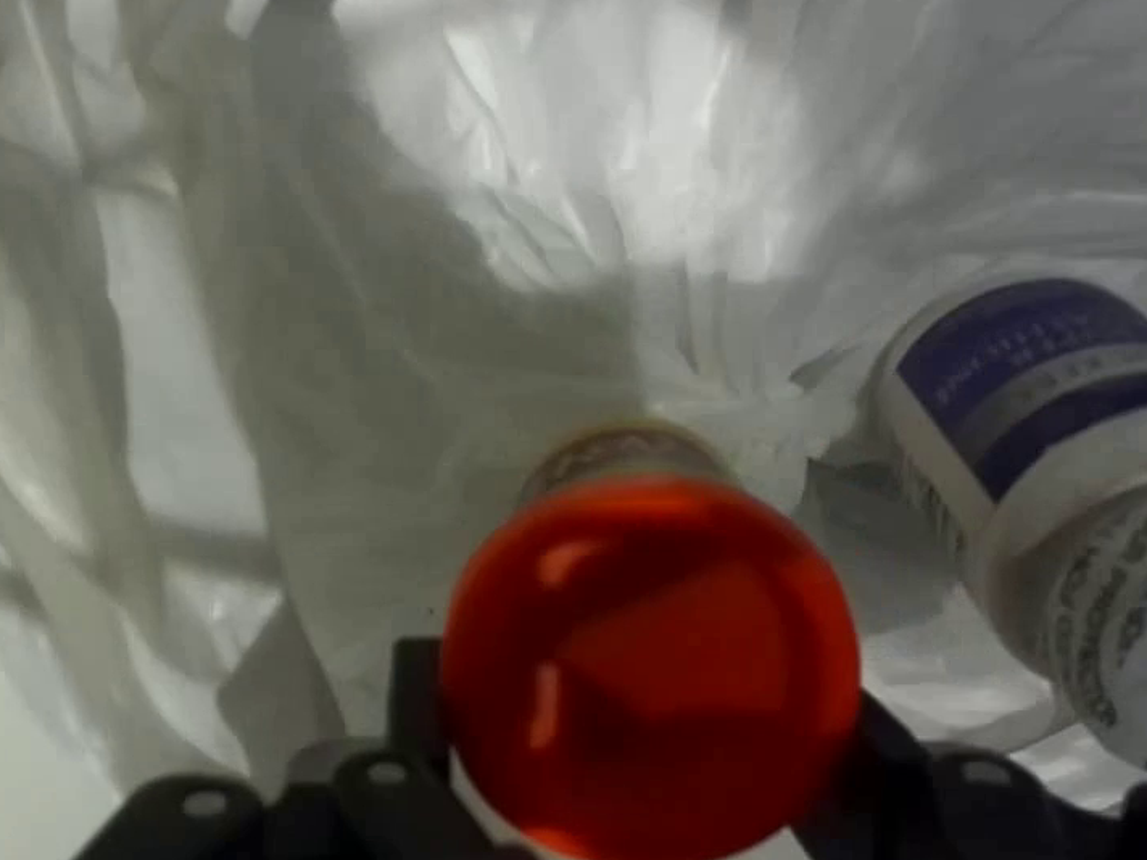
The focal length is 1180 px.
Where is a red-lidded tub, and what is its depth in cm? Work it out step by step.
Pixel: (650, 672)
Edge pixels: (440, 672), (859, 672)
Apparent size = 859 - 440 = 419 px
Physical size ~ 5.1 cm
Depth = focal length * physical size / apparent size = 1180 * 5.1 / 419 = 14.4 cm
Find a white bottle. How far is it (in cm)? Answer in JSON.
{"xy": [1117, 487], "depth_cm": 15.2}
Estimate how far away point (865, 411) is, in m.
0.215
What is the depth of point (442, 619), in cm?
24.0
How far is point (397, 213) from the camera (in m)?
0.204
